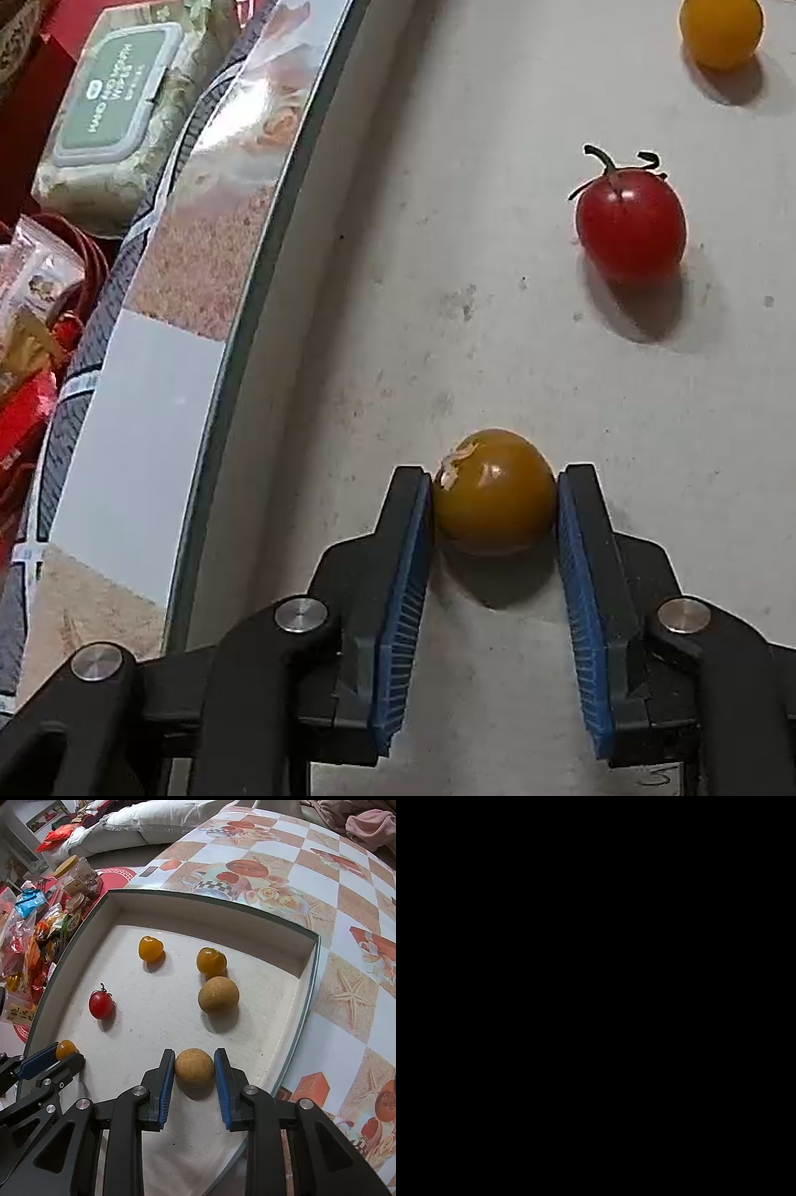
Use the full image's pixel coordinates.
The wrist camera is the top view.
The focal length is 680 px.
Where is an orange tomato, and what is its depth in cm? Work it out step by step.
Position in the image: (495, 489)
Endpoints: (495, 429), (495, 555)
Span in pixels = 555 - 429 = 126 px
True span ≈ 2.2 cm
Depth = focal length * true span / span in pixels = 680 * 2.2 / 126 = 11.9 cm
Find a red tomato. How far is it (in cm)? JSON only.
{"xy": [631, 228], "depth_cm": 12.6}
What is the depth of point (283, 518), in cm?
12.9
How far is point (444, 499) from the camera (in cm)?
11.4
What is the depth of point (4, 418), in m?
0.291
